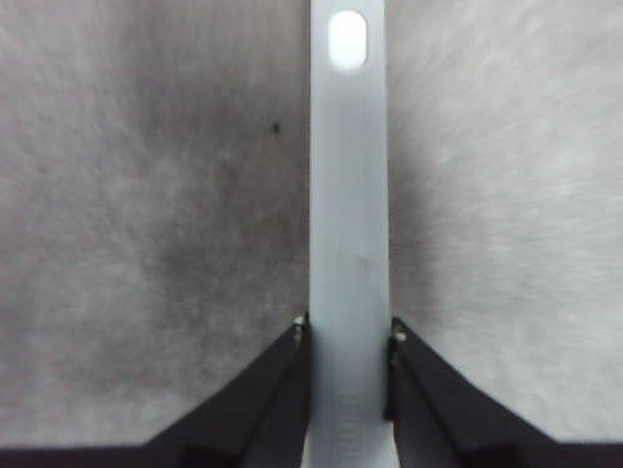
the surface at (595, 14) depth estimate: 24cm
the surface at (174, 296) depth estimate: 19cm
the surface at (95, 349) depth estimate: 18cm
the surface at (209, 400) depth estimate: 9cm
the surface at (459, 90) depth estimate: 22cm
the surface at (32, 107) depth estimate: 20cm
